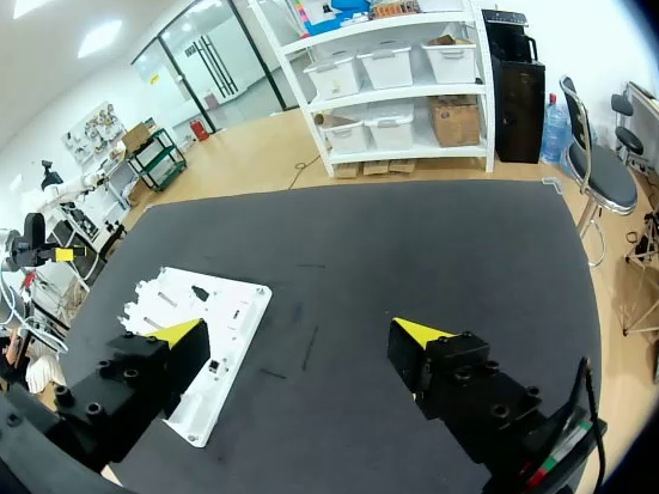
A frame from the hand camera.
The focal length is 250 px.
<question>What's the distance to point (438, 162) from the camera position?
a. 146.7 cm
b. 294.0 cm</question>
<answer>a. 146.7 cm</answer>
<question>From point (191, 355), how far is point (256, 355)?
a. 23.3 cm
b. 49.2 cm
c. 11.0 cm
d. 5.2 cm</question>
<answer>a. 23.3 cm</answer>
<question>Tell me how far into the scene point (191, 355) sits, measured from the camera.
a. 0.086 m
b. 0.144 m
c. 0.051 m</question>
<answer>a. 0.086 m</answer>
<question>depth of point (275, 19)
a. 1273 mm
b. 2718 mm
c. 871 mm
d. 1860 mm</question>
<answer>d. 1860 mm</answer>
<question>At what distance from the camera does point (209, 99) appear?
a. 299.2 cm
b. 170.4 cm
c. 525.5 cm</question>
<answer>a. 299.2 cm</answer>
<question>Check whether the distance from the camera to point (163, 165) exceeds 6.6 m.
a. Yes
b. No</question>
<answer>b. No</answer>
